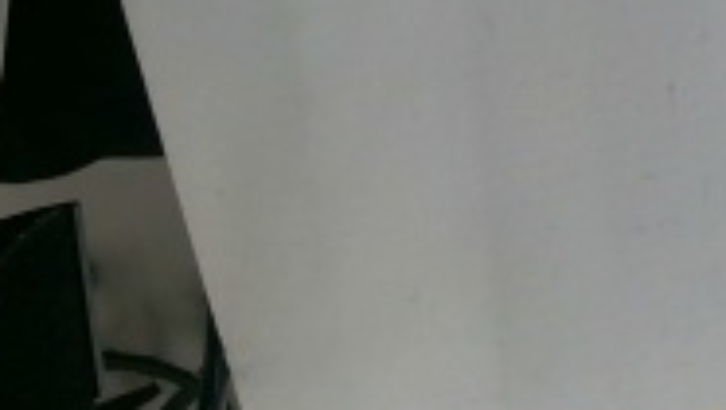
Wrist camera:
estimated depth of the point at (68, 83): 500 millimeters.
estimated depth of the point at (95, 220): 1128 millimeters.
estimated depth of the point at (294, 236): 414 millimeters.
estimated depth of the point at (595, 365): 444 millimeters.
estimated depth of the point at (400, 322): 432 millimeters.
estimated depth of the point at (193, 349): 1196 millimeters.
